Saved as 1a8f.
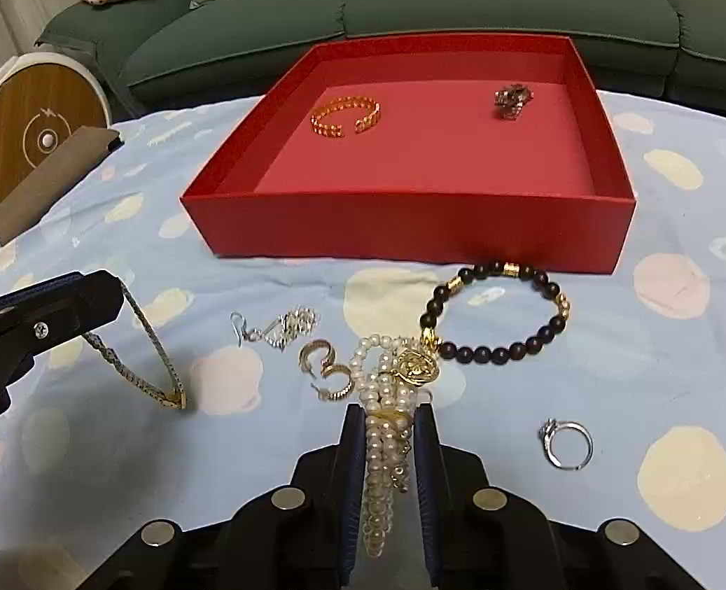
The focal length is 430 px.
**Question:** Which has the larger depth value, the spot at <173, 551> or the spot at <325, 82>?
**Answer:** the spot at <325, 82>

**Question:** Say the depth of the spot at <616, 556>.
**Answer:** 5.2 cm

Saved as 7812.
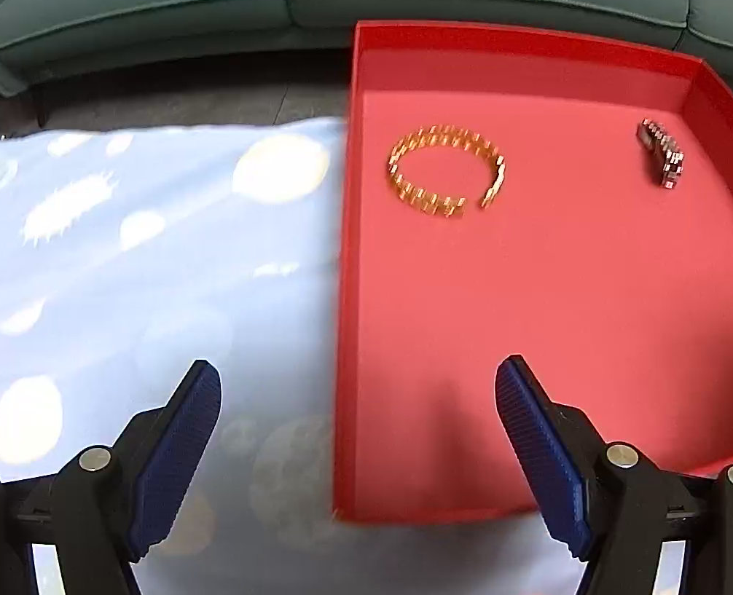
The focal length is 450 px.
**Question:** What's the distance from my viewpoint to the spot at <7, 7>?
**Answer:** 57.8 cm

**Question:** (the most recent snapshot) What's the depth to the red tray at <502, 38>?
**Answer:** 22.3 cm

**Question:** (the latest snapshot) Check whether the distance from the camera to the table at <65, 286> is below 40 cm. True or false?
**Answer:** true

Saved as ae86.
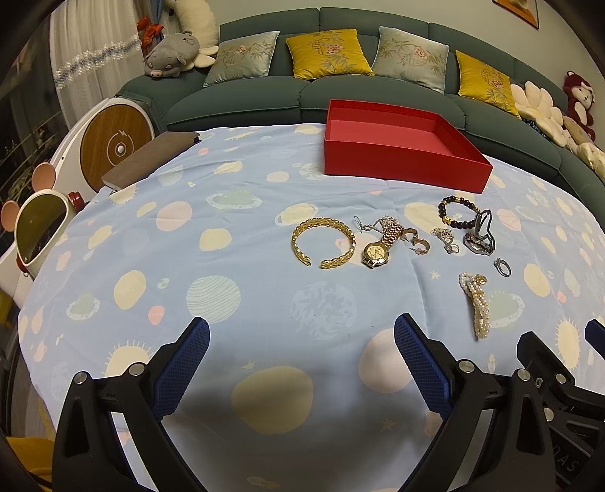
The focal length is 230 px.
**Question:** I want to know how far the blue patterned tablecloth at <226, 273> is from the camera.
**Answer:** 20.2 cm

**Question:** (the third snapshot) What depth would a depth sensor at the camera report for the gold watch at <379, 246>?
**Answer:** 20.7 cm

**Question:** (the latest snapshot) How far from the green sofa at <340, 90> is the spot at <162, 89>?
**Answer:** 92.8 cm

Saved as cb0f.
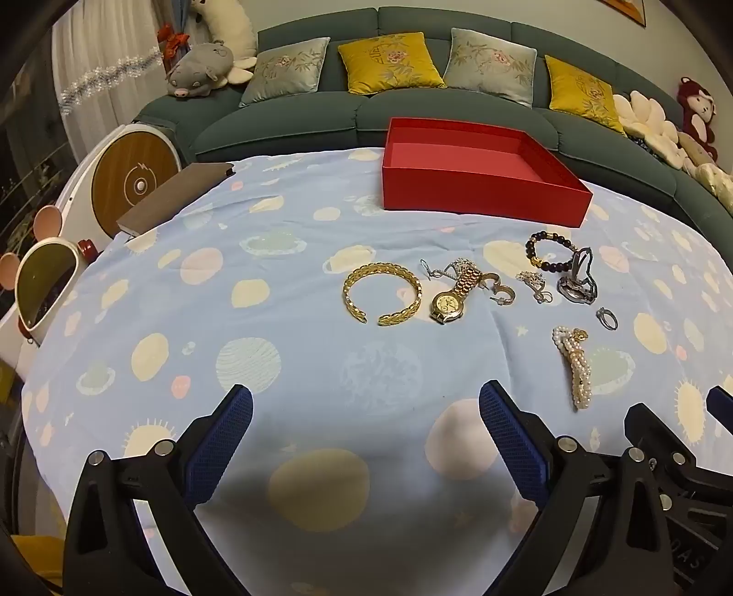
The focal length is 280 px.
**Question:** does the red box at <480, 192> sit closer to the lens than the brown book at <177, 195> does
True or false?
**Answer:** true

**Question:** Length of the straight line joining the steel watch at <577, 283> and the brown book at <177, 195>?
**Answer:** 55.5 cm

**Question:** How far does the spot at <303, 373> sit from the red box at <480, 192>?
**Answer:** 23.8 cm

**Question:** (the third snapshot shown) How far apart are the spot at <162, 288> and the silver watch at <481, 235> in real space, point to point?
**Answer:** 34.7 cm

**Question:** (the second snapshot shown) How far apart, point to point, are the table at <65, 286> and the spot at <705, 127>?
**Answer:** 39.8 cm

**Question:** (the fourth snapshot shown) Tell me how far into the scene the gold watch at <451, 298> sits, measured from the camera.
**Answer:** 20.2 cm

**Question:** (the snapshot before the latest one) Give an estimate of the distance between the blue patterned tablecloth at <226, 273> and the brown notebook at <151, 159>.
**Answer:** 35.3 cm

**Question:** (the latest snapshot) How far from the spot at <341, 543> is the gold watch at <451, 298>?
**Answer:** 17.5 cm

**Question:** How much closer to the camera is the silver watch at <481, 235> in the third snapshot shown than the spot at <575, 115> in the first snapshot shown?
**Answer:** 7.4 cm

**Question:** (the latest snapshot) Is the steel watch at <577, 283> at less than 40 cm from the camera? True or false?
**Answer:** true

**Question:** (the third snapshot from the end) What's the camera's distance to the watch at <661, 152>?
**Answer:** 21.3 cm

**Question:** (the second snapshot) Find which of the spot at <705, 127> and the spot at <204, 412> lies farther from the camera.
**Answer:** the spot at <705, 127>

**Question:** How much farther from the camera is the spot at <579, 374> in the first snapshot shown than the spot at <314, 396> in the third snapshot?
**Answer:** 3.7 cm

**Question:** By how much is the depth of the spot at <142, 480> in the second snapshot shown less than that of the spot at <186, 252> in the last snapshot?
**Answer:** 20.5 cm

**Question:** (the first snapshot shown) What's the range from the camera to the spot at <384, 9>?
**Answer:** 75.8 cm

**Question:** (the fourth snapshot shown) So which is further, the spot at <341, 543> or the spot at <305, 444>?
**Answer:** the spot at <305, 444>

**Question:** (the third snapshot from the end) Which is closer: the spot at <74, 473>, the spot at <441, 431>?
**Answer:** the spot at <74, 473>

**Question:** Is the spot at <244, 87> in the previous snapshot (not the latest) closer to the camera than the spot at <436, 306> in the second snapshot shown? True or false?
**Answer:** false

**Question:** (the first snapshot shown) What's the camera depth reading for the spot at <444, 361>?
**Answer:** 19.1 cm

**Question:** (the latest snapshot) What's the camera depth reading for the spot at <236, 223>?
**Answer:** 30.2 cm

